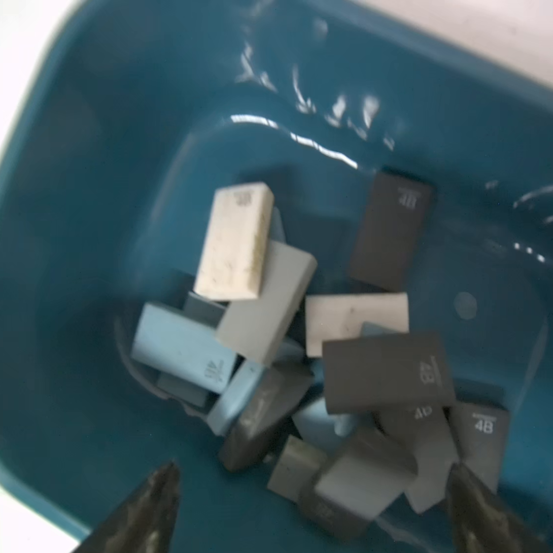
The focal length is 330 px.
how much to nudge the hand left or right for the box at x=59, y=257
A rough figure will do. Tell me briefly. My estimate is 0.10 m to the left.
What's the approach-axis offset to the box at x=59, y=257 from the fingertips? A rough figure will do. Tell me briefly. About 0.06 m.
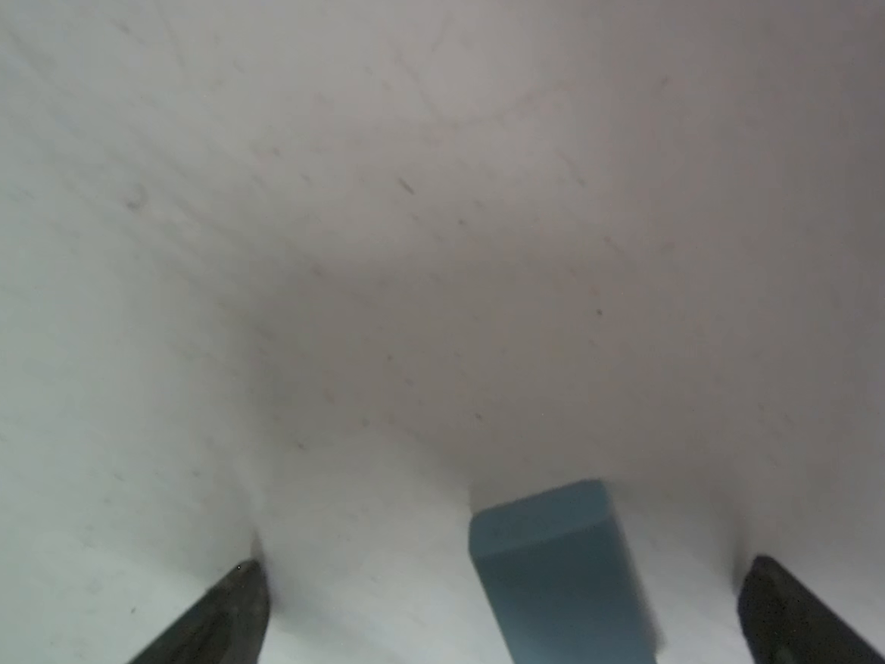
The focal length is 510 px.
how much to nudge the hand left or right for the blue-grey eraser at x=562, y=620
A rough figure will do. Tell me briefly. My estimate is 0.01 m to the right.
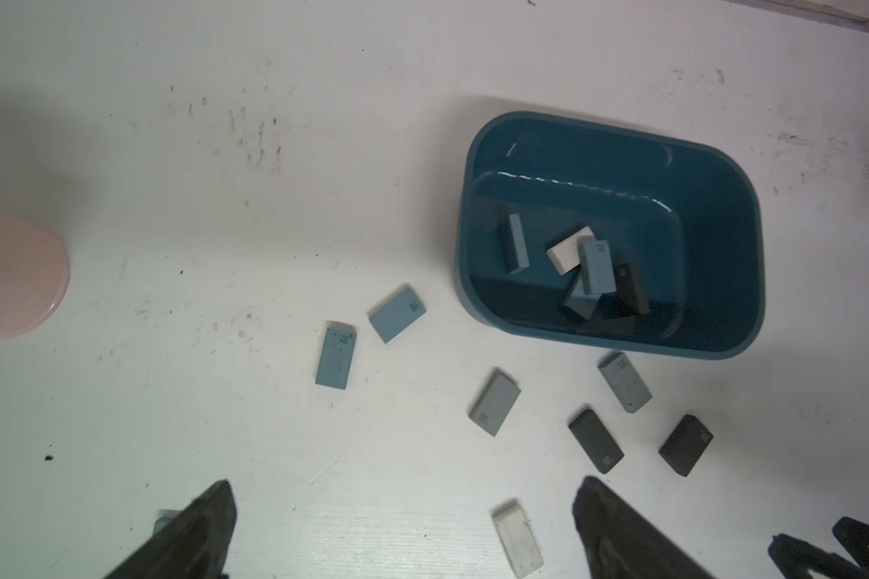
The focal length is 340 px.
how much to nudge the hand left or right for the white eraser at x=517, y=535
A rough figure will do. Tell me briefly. My estimate is 0.09 m to the right.
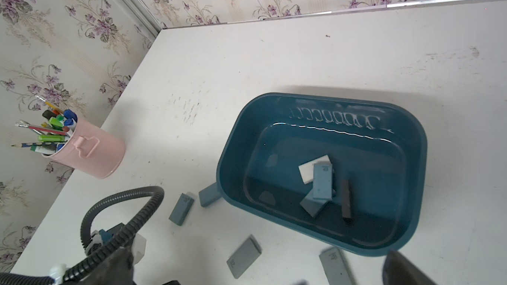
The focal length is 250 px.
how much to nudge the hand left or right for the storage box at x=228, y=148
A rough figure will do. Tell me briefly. My estimate is 0.04 m to the left.
